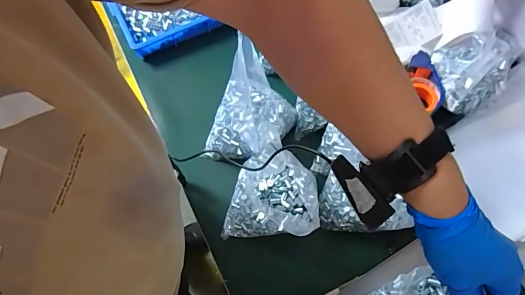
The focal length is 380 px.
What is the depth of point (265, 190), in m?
0.647
